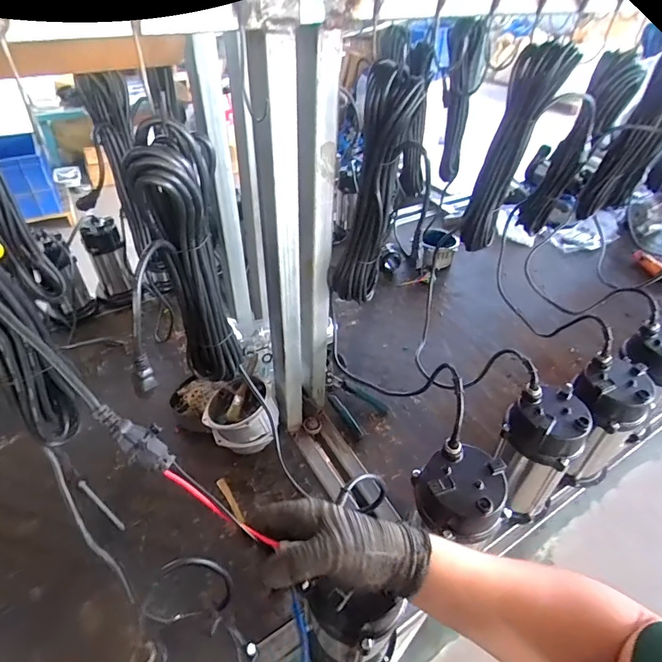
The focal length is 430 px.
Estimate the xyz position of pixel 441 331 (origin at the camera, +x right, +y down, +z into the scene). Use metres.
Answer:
(0.307, 0.002, 1.193)

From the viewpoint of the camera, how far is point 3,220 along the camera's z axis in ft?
2.166

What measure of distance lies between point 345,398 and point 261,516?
586mm

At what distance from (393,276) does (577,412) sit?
0.808 m

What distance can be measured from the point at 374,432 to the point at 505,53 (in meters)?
0.814

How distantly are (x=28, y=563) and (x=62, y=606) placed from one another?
99 mm

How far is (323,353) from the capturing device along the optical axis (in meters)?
0.864

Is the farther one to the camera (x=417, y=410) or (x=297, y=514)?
(x=417, y=410)

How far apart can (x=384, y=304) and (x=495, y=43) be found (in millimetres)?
684

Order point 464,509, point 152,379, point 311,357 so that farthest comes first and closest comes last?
point 311,357, point 464,509, point 152,379

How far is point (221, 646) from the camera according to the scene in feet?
1.466

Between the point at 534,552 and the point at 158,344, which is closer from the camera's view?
the point at 158,344

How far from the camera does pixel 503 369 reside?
110.8 cm

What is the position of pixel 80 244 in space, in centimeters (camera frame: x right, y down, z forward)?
(-63.3, -21.8, 108.6)

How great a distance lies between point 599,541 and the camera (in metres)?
1.623

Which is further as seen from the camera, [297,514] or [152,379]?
[152,379]

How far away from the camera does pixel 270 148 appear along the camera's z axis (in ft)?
1.694

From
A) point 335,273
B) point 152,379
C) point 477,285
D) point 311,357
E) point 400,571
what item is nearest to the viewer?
point 400,571

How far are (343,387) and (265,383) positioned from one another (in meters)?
0.218

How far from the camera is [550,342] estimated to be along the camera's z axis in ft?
3.988

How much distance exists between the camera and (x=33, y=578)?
27.07 inches

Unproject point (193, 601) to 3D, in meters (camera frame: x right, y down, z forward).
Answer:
(-0.221, 0.434, 0.689)

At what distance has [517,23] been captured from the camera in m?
0.797
